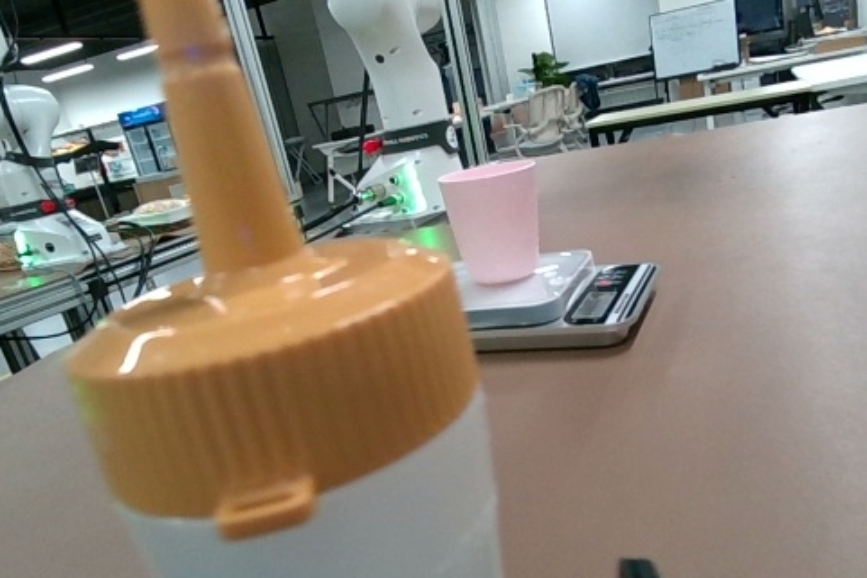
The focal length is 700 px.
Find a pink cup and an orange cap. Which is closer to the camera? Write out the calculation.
Pink cup: at (491, 200), depth ≈ 50.7 cm
Orange cap: at (255, 386), depth ≈ 7.3 cm
Compare the depths: 7.3 < 50.7
Closer: orange cap
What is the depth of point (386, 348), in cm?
8.0
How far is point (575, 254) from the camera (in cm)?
59.1
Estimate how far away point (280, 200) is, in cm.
9.1
